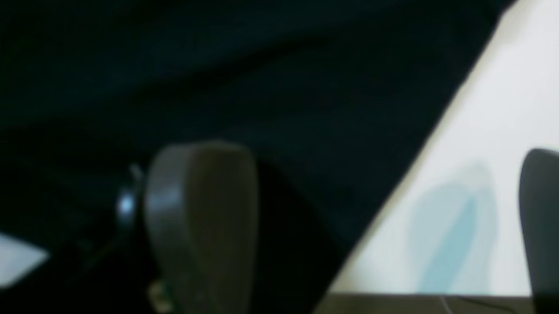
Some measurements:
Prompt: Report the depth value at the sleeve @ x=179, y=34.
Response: 125 mm

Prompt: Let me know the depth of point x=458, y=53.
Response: 114 mm

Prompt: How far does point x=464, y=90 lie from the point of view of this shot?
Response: 114 mm

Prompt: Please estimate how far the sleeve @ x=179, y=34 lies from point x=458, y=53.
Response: 68 mm

